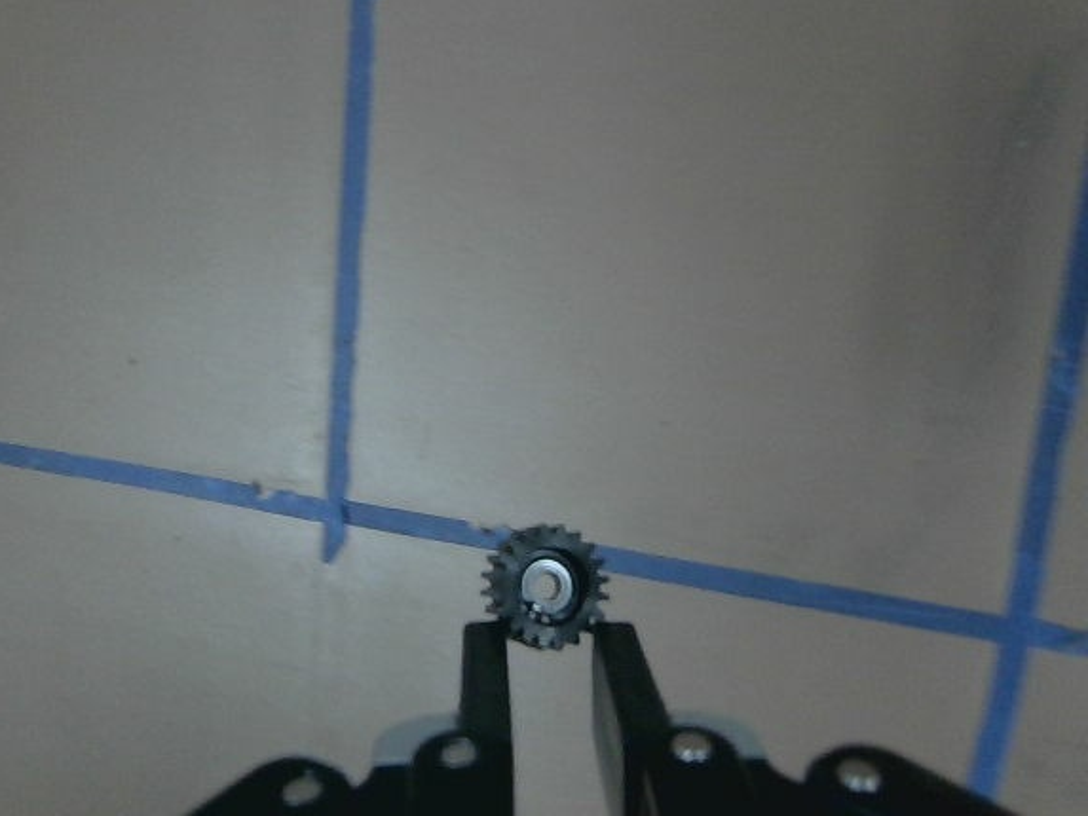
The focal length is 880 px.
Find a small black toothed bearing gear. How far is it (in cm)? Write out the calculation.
Position in the image: (545, 579)
Edge pixels: (503, 542), (588, 626)
Span in pixels = √((588 − 503)² + (626 − 542)²) = 120 px
Real span ≈ 2.2 cm
Depth = focal length × real span ÷ span in pixels = 880 × 2.2 ÷ 120 = 16.1 cm
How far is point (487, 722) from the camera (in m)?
0.123
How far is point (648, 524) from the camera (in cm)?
32.2
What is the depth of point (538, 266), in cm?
31.6
